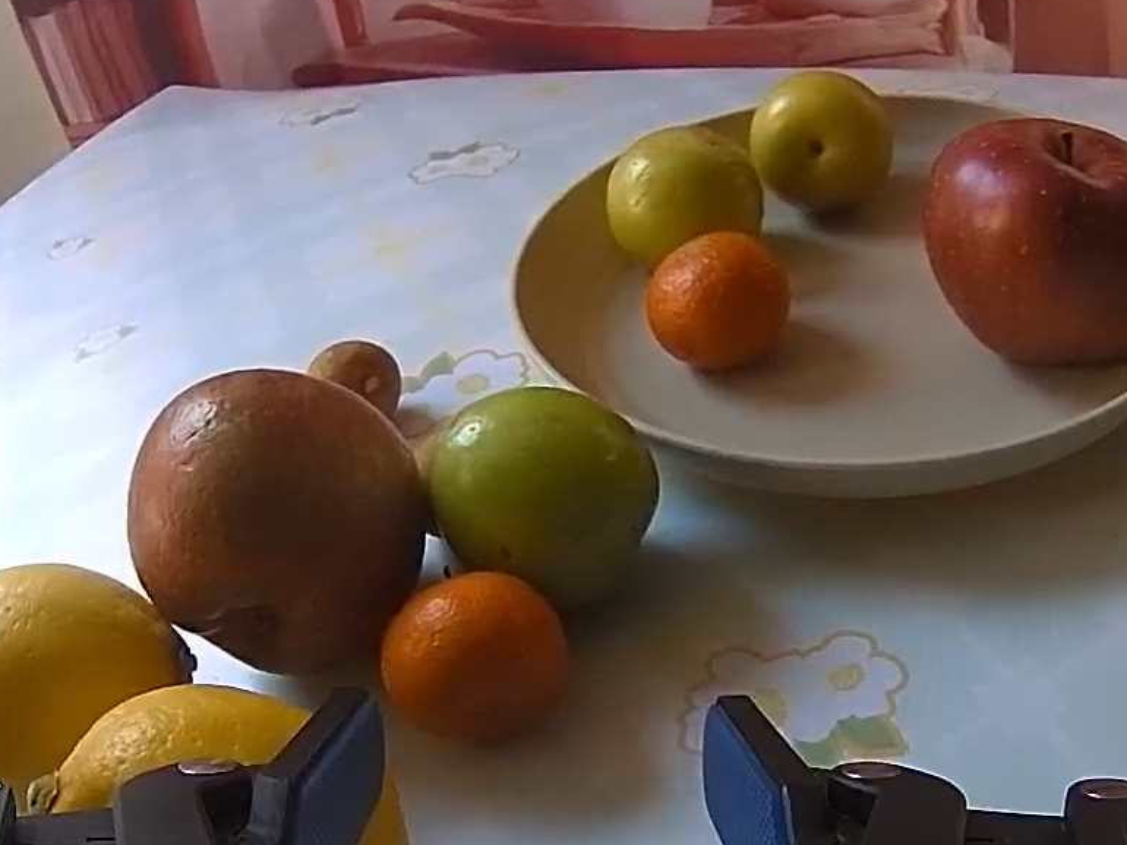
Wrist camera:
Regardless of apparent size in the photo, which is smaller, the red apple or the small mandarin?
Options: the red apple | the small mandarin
the small mandarin
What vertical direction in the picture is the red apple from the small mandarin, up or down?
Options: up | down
up
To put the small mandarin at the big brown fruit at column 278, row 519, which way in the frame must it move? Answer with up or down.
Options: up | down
up
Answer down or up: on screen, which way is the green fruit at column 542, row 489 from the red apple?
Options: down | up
down
